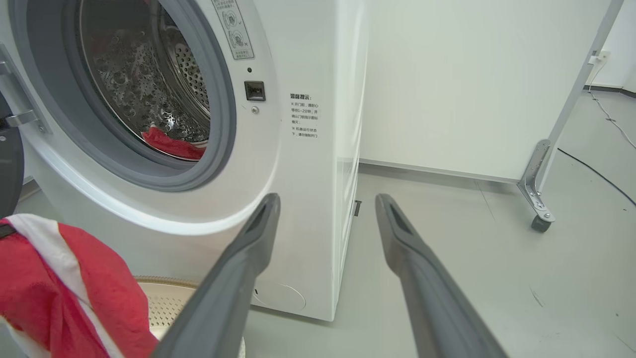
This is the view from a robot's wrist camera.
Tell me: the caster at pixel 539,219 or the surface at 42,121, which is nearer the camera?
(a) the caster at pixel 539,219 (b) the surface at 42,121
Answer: b
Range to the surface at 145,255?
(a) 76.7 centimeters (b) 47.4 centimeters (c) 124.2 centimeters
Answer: b
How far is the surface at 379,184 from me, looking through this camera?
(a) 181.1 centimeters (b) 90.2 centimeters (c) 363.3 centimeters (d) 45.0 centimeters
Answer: b
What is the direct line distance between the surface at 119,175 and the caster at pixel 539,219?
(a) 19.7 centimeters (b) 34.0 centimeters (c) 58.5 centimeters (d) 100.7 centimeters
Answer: d
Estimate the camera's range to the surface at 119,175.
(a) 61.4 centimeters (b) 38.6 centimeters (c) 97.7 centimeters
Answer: b
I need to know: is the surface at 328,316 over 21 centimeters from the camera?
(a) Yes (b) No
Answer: a
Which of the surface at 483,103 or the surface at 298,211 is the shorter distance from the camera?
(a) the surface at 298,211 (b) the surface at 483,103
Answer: a
